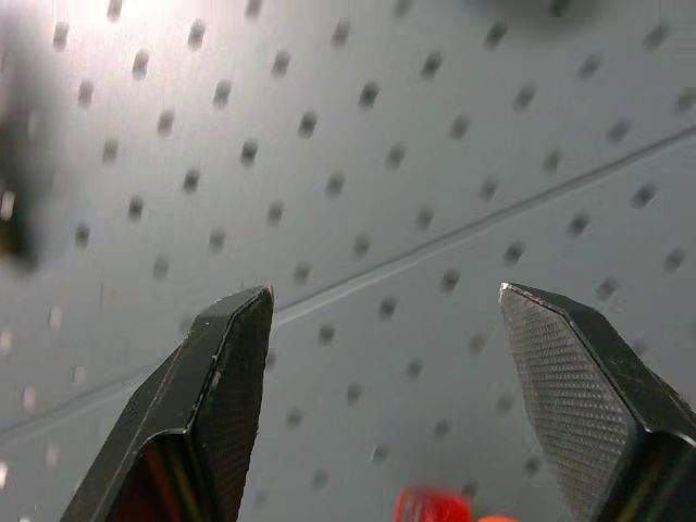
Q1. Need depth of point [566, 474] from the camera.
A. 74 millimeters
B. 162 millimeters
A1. A. 74 millimeters

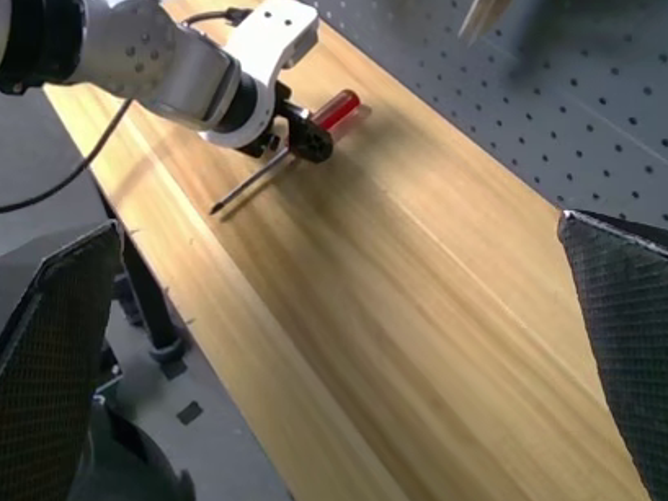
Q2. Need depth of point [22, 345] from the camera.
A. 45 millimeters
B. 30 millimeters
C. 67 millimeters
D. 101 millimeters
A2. C. 67 millimeters

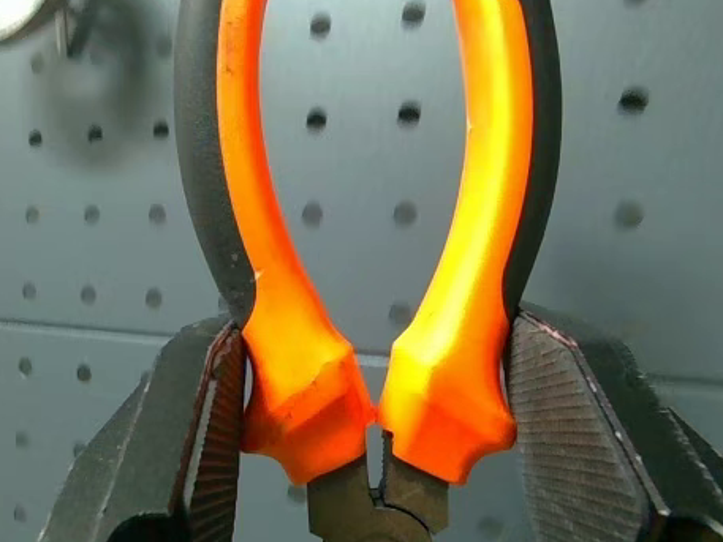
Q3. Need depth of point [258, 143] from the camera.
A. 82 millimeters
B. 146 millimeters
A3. A. 82 millimeters

